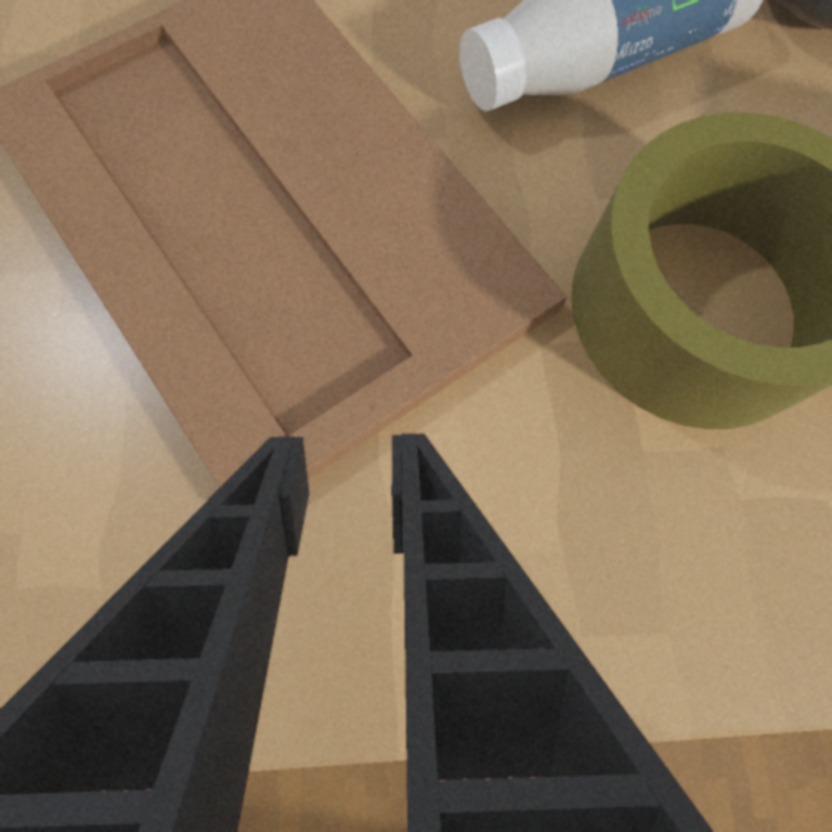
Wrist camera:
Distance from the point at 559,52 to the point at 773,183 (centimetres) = 9.4
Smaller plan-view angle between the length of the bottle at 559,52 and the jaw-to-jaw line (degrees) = 26
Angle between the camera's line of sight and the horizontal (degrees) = 73
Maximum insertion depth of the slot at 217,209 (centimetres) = 0.7
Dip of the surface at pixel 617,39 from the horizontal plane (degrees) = 61
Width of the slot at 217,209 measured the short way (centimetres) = 5.3
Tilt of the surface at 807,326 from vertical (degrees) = 0
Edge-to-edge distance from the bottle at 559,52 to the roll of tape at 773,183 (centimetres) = 5.0
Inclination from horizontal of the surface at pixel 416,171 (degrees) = 0
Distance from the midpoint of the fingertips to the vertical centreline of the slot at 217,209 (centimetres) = 13.5
